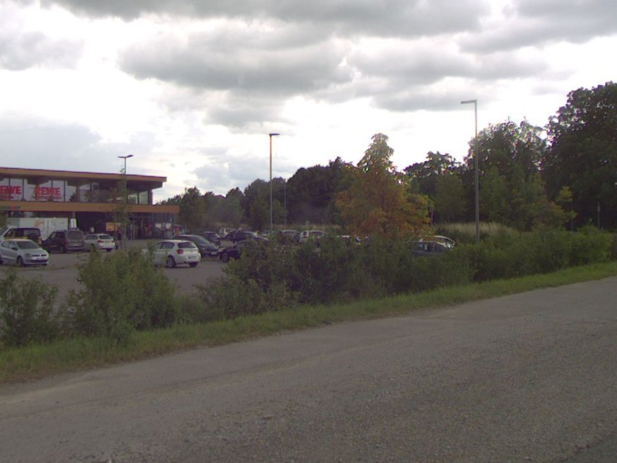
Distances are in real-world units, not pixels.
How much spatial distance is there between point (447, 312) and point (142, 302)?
18.4ft

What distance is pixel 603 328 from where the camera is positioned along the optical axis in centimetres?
982

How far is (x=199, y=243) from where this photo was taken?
43.0 meters

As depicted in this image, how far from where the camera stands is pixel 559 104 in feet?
256

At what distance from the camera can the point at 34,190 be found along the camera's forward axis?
215 ft

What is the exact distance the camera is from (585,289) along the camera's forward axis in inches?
590

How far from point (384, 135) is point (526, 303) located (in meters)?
9.99

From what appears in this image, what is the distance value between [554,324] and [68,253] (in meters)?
41.6

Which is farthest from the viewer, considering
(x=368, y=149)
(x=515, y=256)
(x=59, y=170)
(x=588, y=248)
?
(x=59, y=170)

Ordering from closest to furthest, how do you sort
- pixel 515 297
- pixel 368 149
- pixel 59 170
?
1. pixel 515 297
2. pixel 368 149
3. pixel 59 170

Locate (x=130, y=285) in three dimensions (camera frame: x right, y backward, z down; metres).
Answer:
(-3.24, -11.57, 0.94)

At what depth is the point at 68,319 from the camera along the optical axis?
12689 millimetres

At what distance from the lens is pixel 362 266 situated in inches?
736

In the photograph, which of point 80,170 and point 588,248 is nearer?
point 588,248

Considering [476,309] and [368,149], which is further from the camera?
[368,149]

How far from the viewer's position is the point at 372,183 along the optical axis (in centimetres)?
2125

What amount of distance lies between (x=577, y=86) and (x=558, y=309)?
72.7 meters

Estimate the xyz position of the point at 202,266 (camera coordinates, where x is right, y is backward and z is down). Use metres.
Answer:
(-5.70, -34.44, 1.79)

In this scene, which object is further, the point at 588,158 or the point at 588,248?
the point at 588,158

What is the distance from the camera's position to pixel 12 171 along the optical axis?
229 feet

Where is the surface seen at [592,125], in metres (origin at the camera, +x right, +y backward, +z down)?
(31.15, -77.69, -11.49)

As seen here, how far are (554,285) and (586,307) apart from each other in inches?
152

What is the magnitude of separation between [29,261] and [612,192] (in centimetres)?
6031
